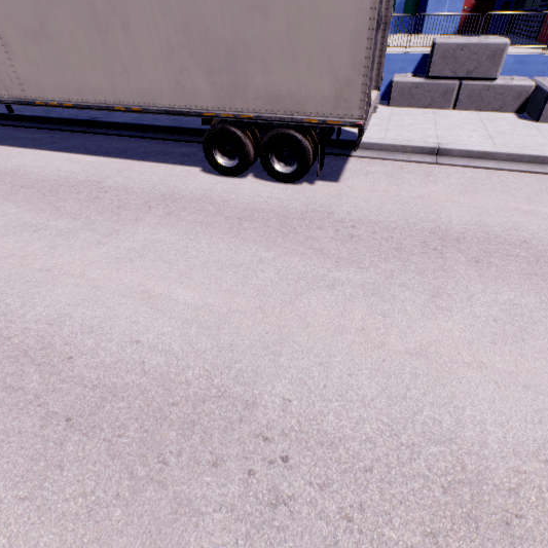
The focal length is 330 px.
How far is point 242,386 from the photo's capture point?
10.5ft

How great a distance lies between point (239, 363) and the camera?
3405 millimetres

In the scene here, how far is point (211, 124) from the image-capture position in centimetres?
728

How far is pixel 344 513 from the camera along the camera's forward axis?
2373mm

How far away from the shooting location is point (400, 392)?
3.08 meters

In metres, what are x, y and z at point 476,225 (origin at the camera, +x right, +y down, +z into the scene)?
(3.34, -0.80, 5.30)

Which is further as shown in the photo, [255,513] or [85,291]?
[85,291]

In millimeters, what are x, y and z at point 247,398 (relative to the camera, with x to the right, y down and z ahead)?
(-245, 1156, 3099)

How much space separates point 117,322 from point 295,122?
4.48m

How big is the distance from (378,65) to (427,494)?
7967 mm

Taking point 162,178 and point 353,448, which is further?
point 162,178

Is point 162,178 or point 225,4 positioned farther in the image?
point 162,178

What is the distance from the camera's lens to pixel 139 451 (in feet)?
9.10

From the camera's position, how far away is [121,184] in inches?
277

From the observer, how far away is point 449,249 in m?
4.81

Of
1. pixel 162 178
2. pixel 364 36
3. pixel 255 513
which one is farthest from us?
pixel 162 178

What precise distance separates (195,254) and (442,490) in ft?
13.0

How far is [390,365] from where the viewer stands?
331 centimetres

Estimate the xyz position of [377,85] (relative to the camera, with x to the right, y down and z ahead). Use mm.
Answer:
(2396, -4337, 7421)

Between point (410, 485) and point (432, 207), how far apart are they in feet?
15.5

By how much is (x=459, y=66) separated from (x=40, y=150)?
12.0m

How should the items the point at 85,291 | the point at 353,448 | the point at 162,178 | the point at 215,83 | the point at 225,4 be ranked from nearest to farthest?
the point at 353,448 → the point at 85,291 → the point at 225,4 → the point at 215,83 → the point at 162,178

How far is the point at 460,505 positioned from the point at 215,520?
69.4 inches
